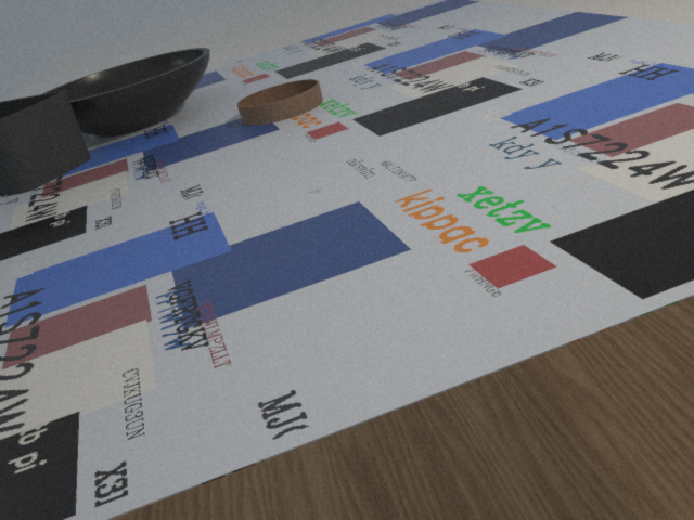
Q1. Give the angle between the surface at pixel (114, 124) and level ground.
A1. about 36°

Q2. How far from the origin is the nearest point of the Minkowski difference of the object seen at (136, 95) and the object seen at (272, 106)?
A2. about 0.059 m

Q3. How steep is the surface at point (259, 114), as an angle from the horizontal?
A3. about 88°

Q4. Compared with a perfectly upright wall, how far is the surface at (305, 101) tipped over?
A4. about 2°

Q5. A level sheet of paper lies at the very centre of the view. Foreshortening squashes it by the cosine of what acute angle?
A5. about 68°

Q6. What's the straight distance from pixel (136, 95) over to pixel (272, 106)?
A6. about 0.114 m

